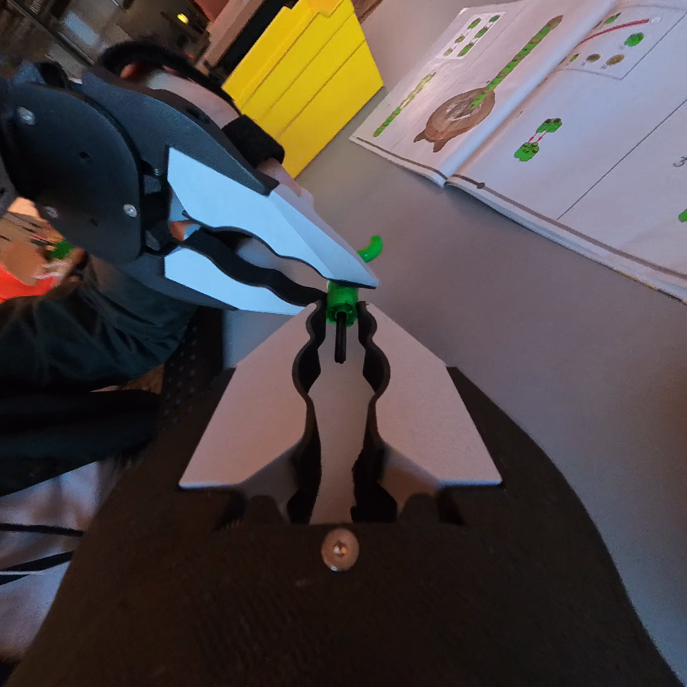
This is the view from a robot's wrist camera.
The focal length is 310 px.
the yellow bin at pixel (x=308, y=75) z-depth (inches) = 13
camera depth of the point at (x=383, y=417) (inches) = 3
lens-to-open instruction booklet at pixel (x=578, y=120) distance (inches) = 7
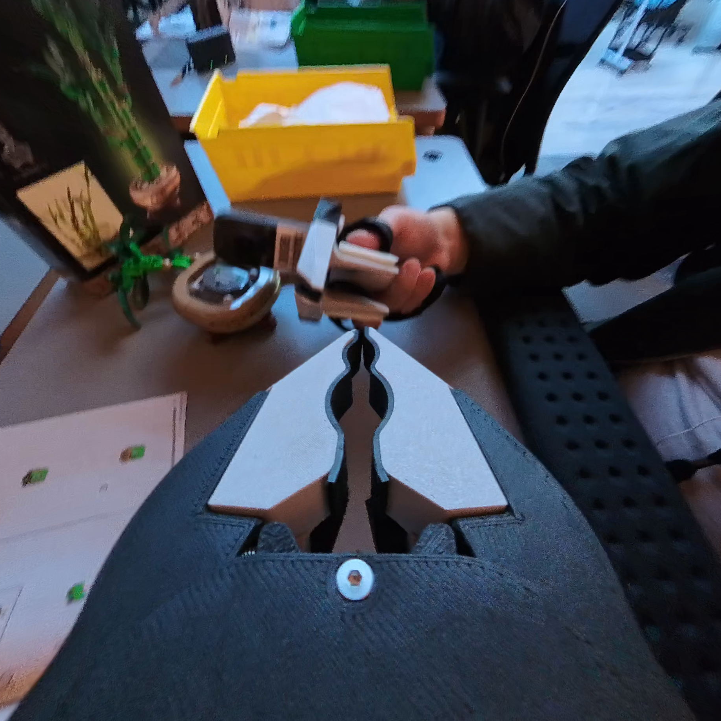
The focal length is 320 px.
the tan lego pot at pixel (x=155, y=191) z-depth (inches) = 15
camera depth of the black perforated chair at pixel (x=579, y=411) (inches) = 11
lens-to-brown table at pixel (x=90, y=350) distance (inches) = 13
